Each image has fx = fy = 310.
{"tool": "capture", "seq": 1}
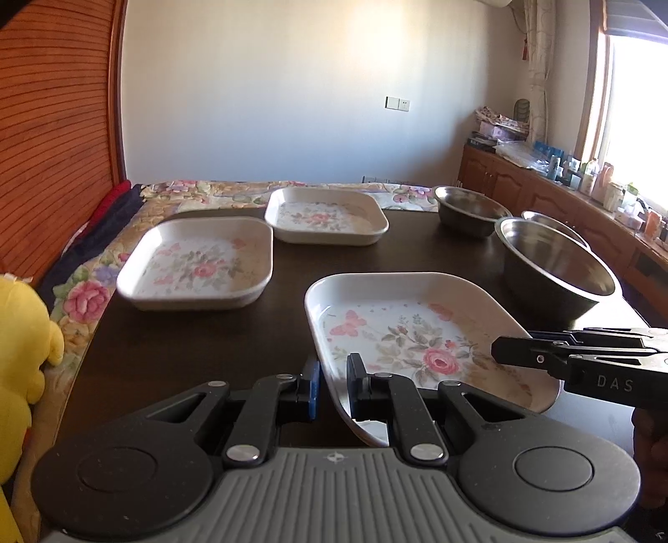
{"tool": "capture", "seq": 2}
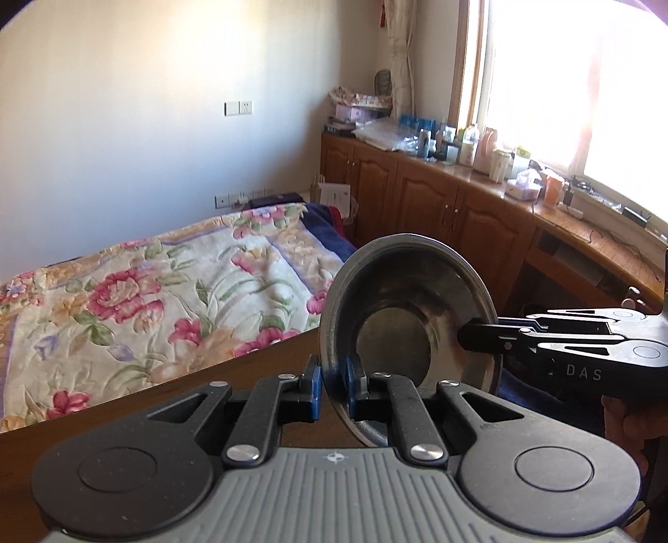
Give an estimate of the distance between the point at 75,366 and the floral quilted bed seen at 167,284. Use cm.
39.6

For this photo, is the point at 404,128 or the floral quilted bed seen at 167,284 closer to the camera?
floral quilted bed seen at 167,284

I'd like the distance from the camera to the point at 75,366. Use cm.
56.4

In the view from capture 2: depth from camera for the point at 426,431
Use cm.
6.8

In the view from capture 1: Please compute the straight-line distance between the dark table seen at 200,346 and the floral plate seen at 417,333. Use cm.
15.5

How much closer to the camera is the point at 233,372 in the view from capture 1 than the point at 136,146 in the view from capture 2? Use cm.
115.4

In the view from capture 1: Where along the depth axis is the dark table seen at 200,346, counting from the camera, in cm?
21.3

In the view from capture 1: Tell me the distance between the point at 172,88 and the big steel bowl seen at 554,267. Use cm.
218.2

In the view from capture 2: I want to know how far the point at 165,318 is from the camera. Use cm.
75.1

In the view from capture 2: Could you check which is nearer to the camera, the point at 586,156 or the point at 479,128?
point at 586,156

